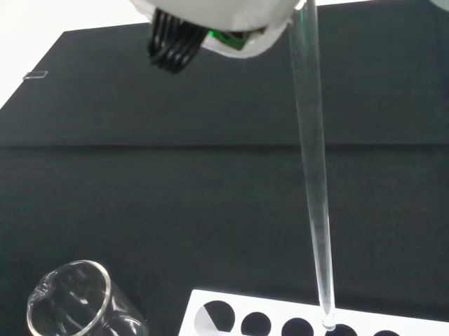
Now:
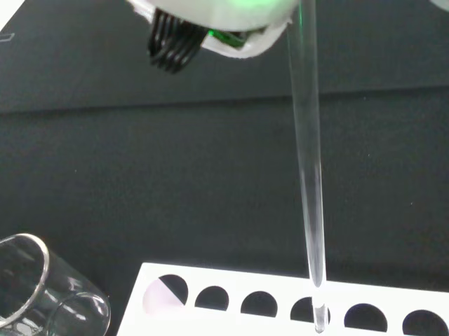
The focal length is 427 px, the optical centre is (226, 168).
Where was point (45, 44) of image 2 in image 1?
[78, 83]
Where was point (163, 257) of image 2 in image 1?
[195, 286]
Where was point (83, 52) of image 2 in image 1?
[116, 93]
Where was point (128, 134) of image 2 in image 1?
[159, 171]
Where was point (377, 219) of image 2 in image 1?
[389, 260]
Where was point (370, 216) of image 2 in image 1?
[382, 257]
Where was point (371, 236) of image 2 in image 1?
[384, 275]
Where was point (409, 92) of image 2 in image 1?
[415, 147]
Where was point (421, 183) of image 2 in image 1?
[428, 229]
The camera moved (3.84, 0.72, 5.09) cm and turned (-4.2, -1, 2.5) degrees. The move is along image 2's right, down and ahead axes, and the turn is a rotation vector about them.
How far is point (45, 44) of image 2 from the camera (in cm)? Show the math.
In image 1: (78, 83)
Lens distortion: small
Without the rotation = (78, 83) rotated by (4.2, 1, -2.5) degrees = (80, 57)
Parallax in x = 80 - 45 = 35 px
Pixels from centre = 80 - 226 = -146 px
Depth = (focal length * move right - pixels from centre * move ahead) / parallax = (427 * 3.84 - (-146) * 5.09) / 35 = (1639.68 - (-743.14)) / 35 = 2382.82 / 35 = 68.1 cm
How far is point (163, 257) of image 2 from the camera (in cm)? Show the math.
In image 1: (195, 286)
Lens distortion: small
Without the rotation = (195, 286) rotated by (4.2, 1, -2.5) degrees = (207, 254)
Parallax in x = 207 - 163 = 44 px
Pixels from centre = 207 - 226 = -19 px
Depth = (focal length * move right - pixels from centre * move ahead) / parallax = (427 * 3.84 - (-19) * 5.09) / 44 = (1639.68 - (-96.71)) / 44 = 1736.39 / 44 = 39.5 cm
